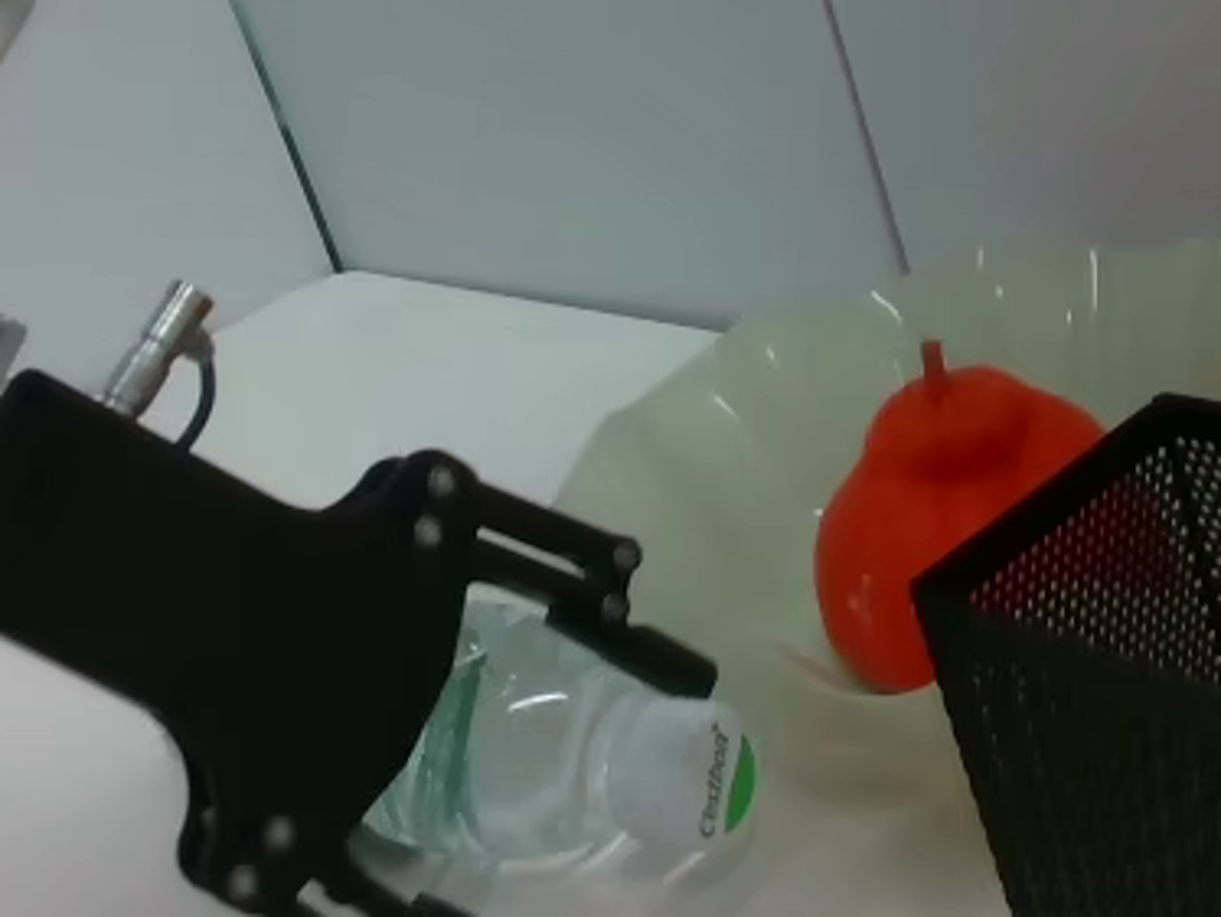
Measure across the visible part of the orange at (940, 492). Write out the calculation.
Actual size ≈ 8.3 cm
Opposite edges: (833, 648), (1018, 380)
Size in the image = √((1018 − 833)² + (648 − 380)²) = 326 px
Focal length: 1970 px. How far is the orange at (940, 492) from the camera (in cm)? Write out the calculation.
Distance = focal length × actual size ÷ size in the image = 1970 × 8.3 ÷ 326 = 50.2 cm
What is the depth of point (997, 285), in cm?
60.0
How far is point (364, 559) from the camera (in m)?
0.35
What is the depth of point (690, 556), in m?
0.55
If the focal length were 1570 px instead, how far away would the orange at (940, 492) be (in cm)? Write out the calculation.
Distance = focal length × actual size ÷ size in the image = 1570 × 8.3 ÷ 326 = 40.0 cm
